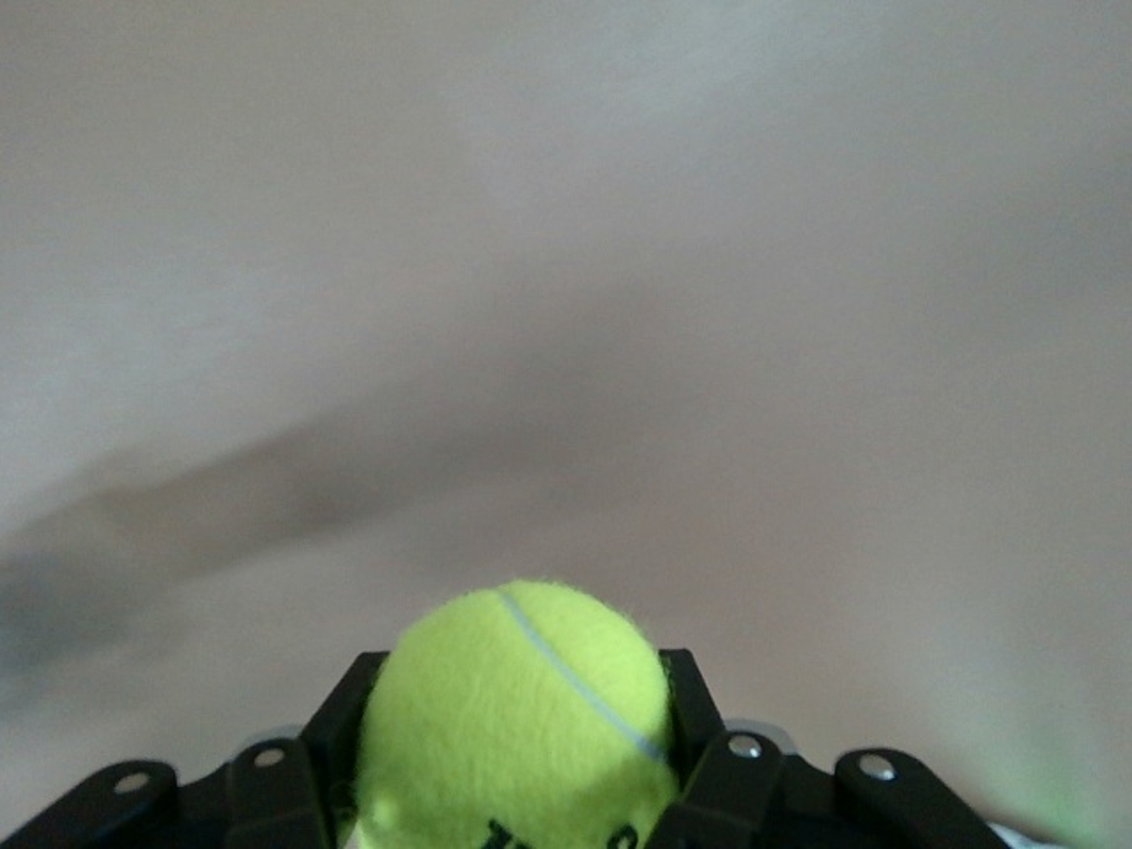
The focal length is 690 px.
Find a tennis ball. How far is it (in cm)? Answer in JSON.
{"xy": [517, 726], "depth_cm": 11.8}
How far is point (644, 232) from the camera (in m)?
0.386
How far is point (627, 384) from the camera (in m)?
0.418
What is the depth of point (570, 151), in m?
0.373
